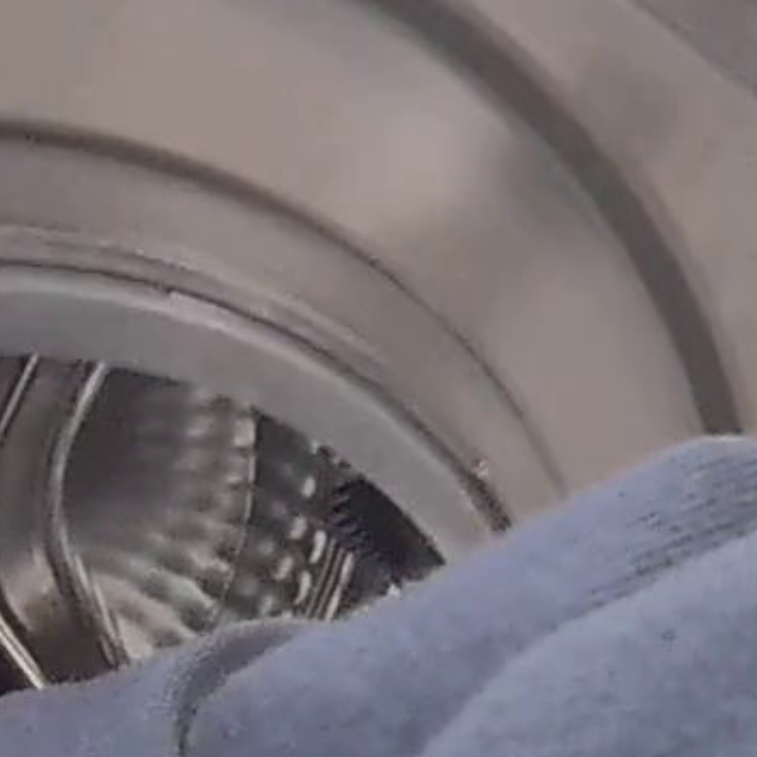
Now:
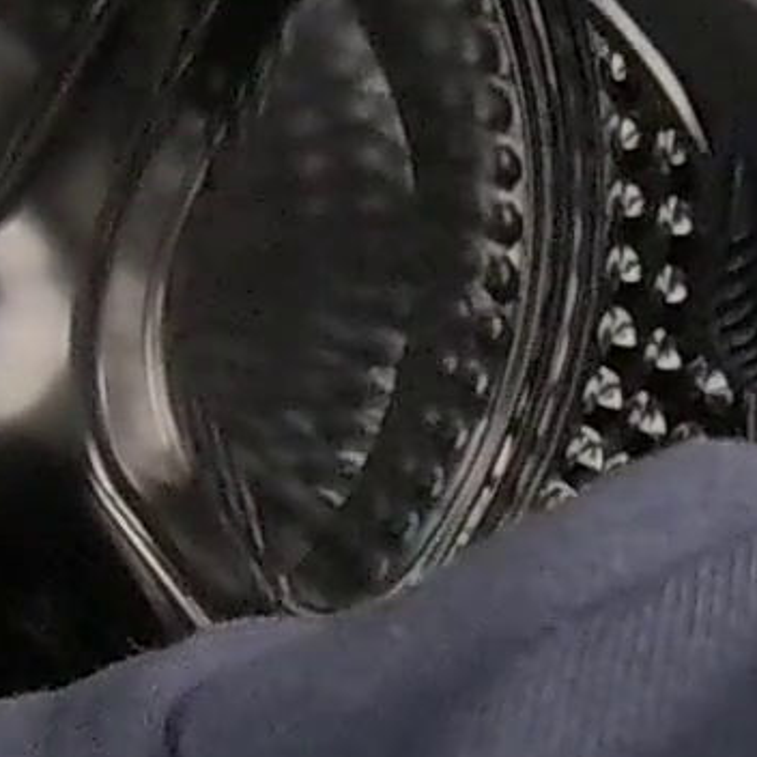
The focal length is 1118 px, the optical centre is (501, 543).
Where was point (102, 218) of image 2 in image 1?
out of view
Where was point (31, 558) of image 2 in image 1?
out of view
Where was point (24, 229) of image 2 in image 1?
out of view
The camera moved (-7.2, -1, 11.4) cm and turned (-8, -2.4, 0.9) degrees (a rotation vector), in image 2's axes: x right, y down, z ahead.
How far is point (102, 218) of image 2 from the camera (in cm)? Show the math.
Match in image 1: out of view, so can't triangulate
Estimated depth ≈ 33.9 cm
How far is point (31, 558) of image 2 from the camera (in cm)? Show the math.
Match in image 1: out of view, so can't triangulate
Estimated depth ≈ 38.2 cm
